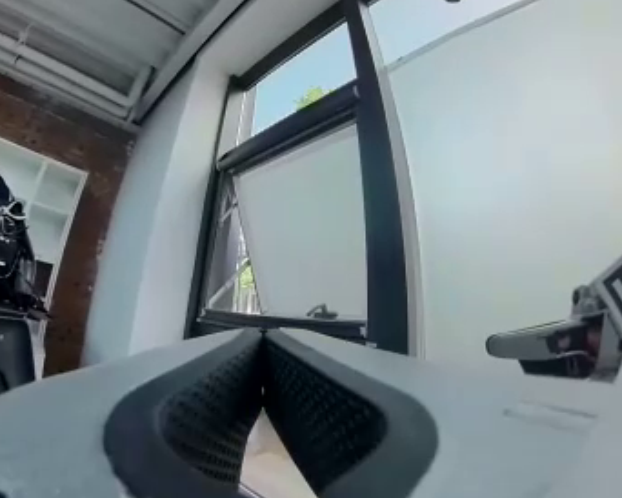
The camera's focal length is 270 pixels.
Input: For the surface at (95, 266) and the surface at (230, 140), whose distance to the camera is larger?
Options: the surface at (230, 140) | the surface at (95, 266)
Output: the surface at (95, 266)
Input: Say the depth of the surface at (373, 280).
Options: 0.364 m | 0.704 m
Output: 0.704 m
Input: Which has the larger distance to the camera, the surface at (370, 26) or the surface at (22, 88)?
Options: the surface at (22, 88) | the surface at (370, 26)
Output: the surface at (22, 88)
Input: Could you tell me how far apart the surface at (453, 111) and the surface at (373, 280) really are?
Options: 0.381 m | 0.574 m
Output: 0.574 m
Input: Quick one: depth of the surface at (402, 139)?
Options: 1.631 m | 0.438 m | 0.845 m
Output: 0.845 m
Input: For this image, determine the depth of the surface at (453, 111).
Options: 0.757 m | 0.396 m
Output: 0.757 m
